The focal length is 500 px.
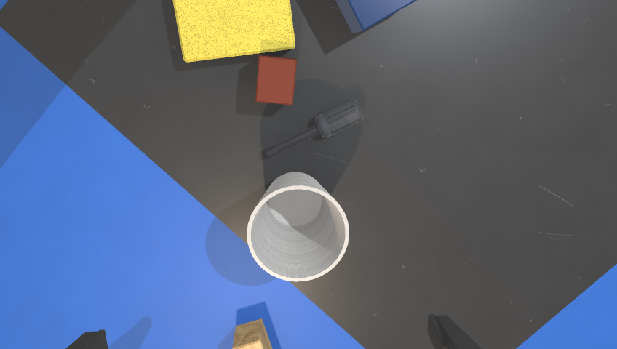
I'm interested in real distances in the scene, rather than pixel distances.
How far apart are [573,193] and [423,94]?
0.597 feet

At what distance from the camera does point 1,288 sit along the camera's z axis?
1.565 feet

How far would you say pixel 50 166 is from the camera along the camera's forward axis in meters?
0.450

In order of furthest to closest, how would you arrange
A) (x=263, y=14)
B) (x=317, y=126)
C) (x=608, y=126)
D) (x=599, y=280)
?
1. (x=599, y=280)
2. (x=608, y=126)
3. (x=317, y=126)
4. (x=263, y=14)

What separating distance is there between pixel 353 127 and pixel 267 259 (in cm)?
14.6

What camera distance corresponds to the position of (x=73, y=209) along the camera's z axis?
18.16 inches

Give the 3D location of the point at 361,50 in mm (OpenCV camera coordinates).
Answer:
(47, -110, 439)

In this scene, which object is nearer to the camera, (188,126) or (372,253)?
(188,126)

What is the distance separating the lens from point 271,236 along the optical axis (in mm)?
434

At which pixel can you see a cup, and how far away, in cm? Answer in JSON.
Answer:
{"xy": [297, 229], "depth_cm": 46.6}

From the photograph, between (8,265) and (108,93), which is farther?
(8,265)

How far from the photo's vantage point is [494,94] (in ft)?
1.492

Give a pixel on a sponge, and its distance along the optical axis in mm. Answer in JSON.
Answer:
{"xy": [233, 27], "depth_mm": 402}

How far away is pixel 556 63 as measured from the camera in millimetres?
451

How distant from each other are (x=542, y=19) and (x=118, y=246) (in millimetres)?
441

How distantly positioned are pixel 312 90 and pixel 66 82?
8.46 inches

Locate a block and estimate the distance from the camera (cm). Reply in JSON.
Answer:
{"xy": [276, 79], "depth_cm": 39.9}

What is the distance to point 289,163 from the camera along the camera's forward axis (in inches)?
18.14

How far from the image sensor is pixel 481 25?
0.439 metres

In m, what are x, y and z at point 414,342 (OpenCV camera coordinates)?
(0.110, 0.175, 0.515)
